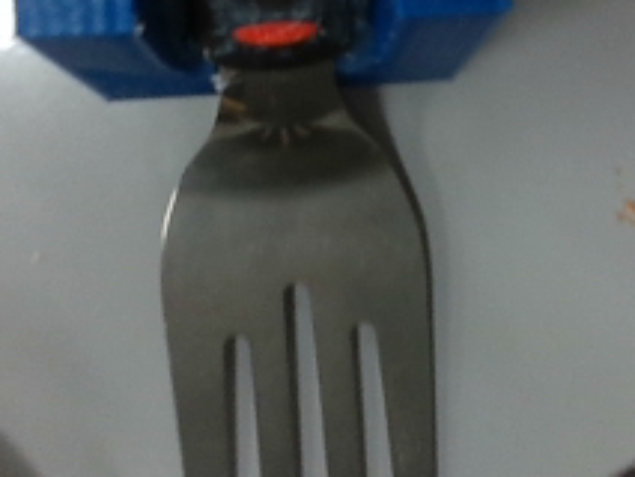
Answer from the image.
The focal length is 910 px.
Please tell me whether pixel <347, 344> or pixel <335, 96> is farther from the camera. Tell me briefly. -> It's pixel <347, 344>.
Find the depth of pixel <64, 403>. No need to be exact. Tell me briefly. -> About 15cm.
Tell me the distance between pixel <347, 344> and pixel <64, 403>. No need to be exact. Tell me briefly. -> Around 5cm, point to point.
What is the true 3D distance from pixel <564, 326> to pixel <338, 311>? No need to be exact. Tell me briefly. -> Straight line: 4cm.
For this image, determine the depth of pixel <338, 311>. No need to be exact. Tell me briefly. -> It's roughly 15cm from the lens.
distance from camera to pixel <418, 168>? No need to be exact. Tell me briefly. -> Maybe 15cm.
